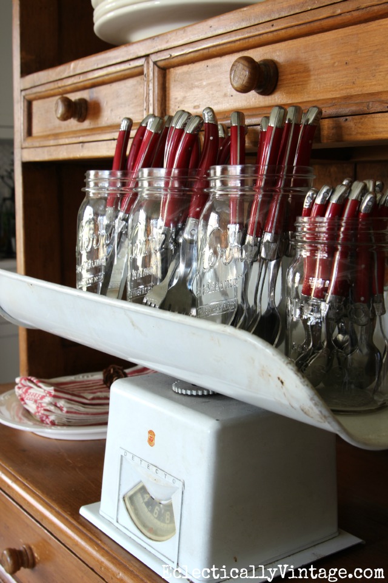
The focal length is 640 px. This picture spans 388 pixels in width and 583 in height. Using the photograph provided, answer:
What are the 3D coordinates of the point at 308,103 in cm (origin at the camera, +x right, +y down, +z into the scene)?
(11, -18, 63)

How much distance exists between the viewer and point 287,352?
0.59 meters

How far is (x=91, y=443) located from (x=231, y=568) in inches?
18.4

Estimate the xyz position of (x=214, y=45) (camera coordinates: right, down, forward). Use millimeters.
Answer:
(23, -275, 722)

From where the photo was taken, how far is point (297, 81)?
2.11ft

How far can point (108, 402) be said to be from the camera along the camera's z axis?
1112 mm

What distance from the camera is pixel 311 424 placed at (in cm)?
43

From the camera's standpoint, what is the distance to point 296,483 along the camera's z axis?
65 centimetres

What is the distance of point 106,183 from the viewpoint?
2.58 feet

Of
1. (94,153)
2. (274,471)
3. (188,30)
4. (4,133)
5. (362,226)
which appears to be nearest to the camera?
(362,226)

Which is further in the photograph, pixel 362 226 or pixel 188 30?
pixel 188 30

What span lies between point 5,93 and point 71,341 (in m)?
1.67

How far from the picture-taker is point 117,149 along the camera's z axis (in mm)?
789

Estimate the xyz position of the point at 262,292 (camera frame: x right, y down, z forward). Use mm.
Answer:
(65, 1, 611)

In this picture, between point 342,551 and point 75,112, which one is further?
point 75,112

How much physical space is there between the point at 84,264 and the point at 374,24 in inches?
17.1

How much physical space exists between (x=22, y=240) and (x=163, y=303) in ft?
2.29

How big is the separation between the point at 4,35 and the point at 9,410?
197 cm

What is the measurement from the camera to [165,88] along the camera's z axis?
32.5 inches

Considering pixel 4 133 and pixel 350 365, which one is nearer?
pixel 350 365

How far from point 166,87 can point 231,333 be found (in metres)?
0.49

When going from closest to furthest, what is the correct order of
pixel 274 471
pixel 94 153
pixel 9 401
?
pixel 274 471, pixel 94 153, pixel 9 401

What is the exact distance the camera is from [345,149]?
94 cm
